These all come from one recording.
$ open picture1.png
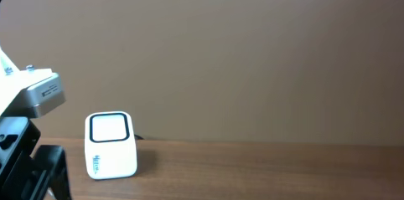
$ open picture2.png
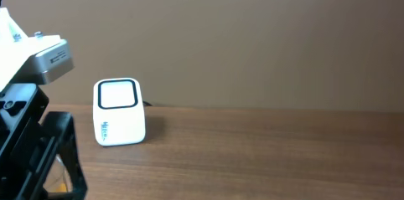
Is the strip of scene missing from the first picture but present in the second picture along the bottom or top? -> bottom
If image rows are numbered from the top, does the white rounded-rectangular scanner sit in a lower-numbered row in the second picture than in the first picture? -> yes
